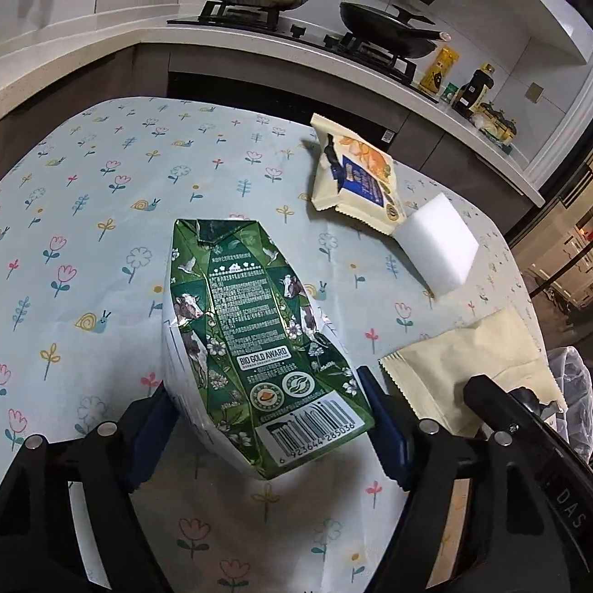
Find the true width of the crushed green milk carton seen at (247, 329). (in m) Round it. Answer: 0.07
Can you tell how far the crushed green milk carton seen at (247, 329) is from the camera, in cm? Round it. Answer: 11
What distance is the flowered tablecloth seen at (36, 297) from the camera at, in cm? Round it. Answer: 13
